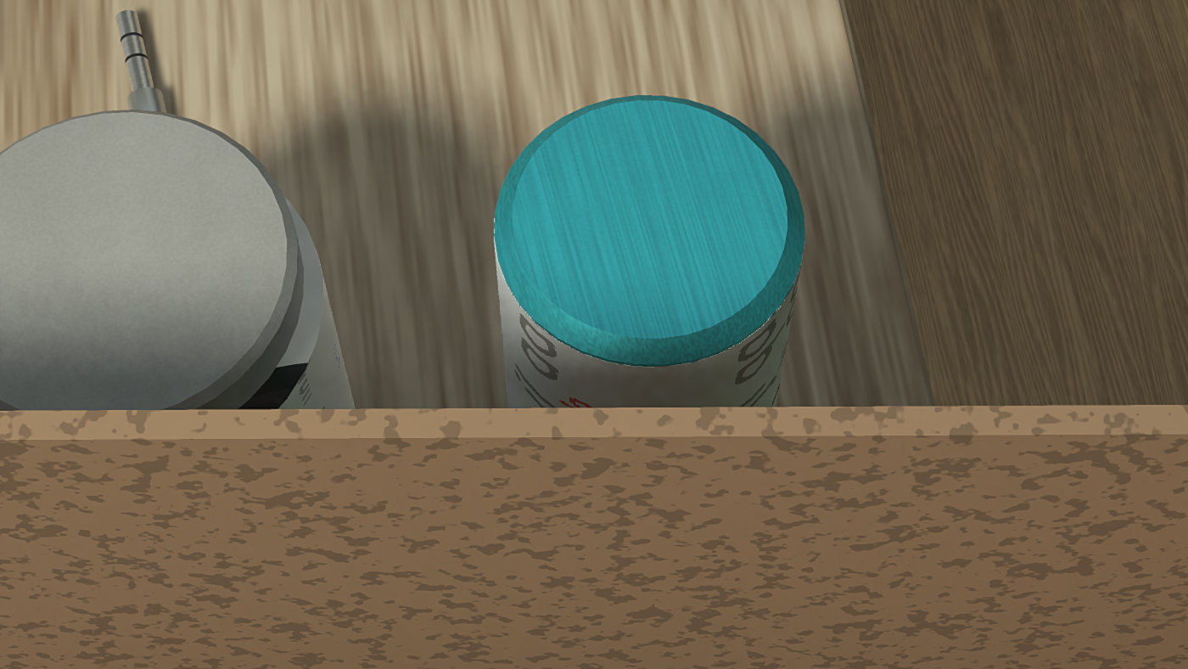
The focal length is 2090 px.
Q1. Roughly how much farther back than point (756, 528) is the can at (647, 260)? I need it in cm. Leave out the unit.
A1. 9.3

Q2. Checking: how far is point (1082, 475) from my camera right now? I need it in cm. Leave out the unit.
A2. 32.3

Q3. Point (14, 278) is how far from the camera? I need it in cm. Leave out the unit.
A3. 44.3

